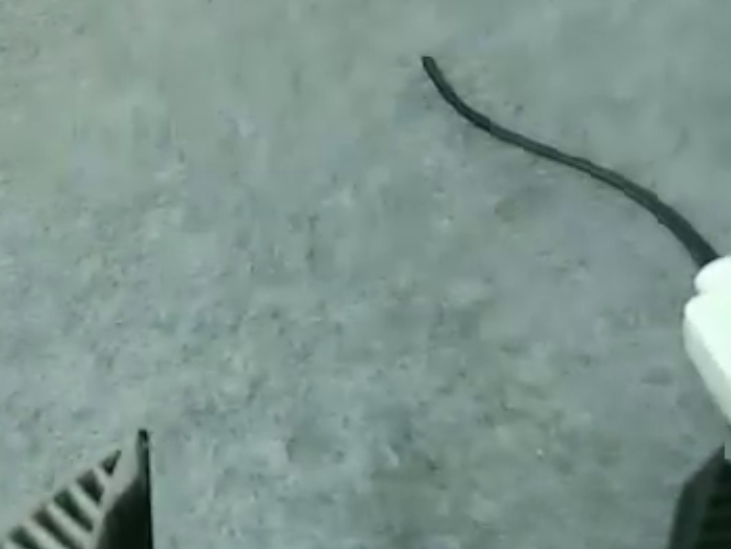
Could you estimate how far the point at (315, 457) is from the camera (mm)? No need to be exact. Use a full sentence. -> The camera is separated from the point at (315, 457) by 244 mm.
please estimate depth for the point at (457, 93)
I need it in mm. No need to be exact. Use a full sentence. -> Relative to the camera, the point at (457, 93) sits at a depth of 316 mm.
Quick check: how far is the point at (597, 392) from the point at (457, 93) (mm)? No need to be exact. Use a full sentence. -> The distance from the point at (597, 392) to the point at (457, 93) is 120 mm.
I'm checking: the point at (526, 296) further than 100 mm from the camera? -> Yes.
